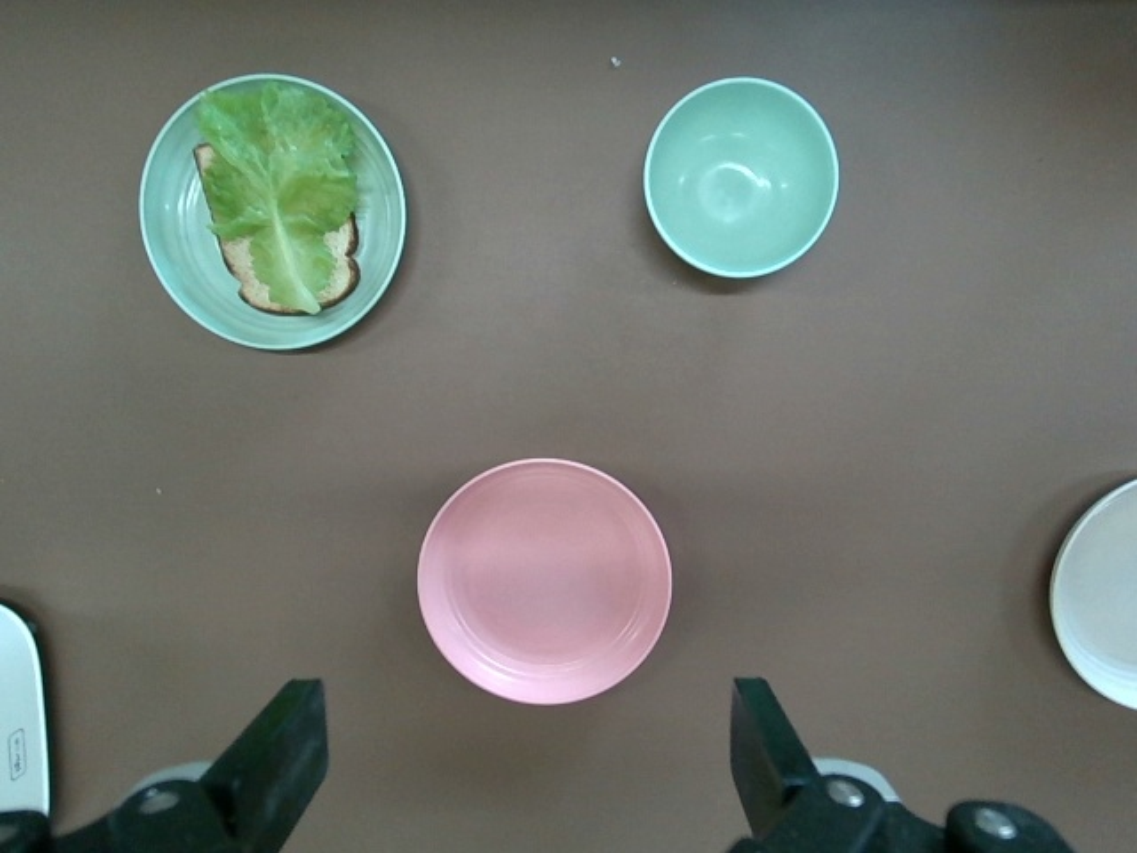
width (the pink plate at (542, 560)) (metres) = 0.195
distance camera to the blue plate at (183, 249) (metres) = 0.522
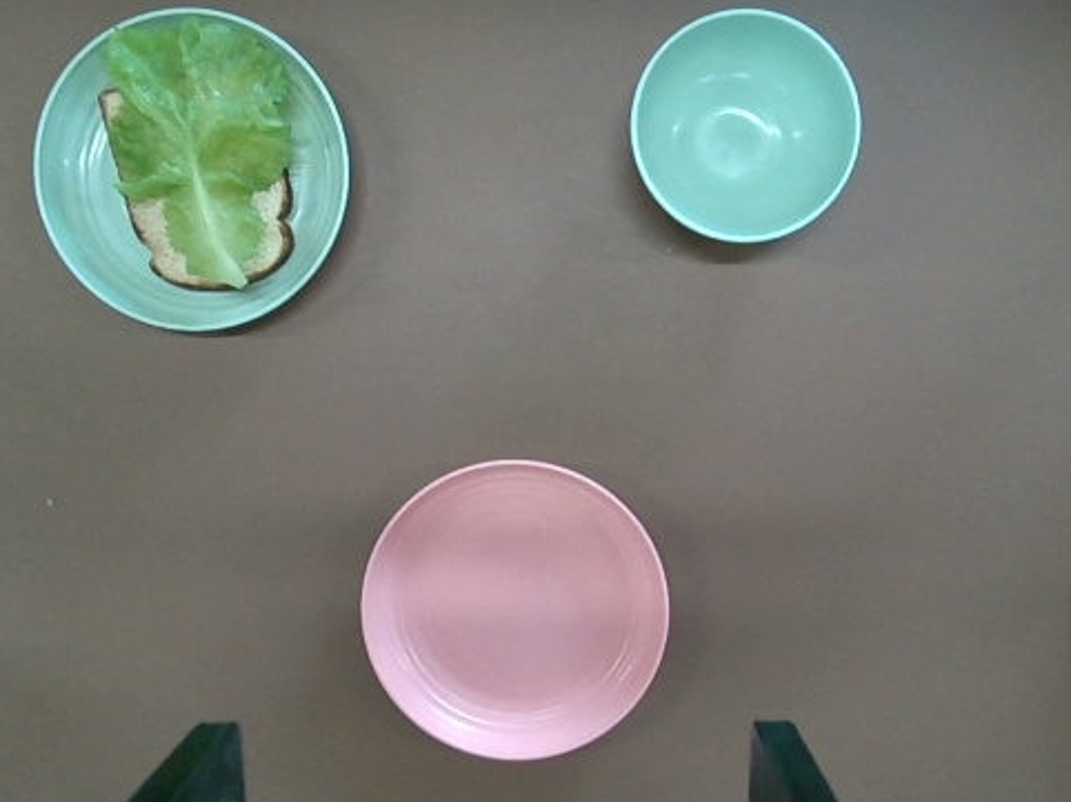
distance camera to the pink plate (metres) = 0.569
